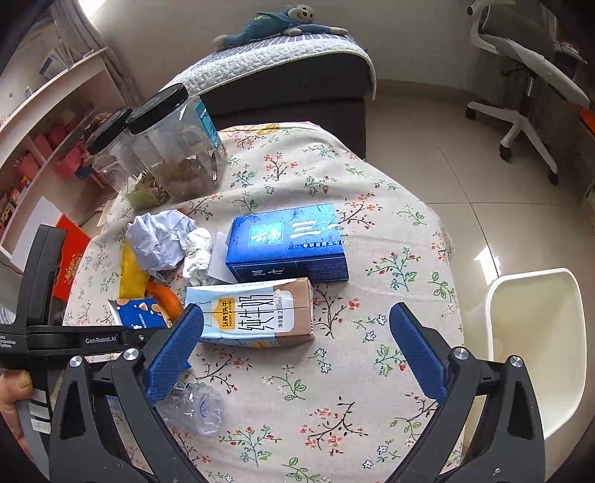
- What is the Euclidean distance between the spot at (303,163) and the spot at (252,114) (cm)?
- 30.8 cm
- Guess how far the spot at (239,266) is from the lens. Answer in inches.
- 7.8 in
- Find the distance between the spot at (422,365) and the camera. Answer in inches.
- 2.8 in
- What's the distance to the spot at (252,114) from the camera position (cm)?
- 49.8 cm
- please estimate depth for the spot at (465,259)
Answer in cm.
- 44.7 cm
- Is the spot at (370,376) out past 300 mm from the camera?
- No
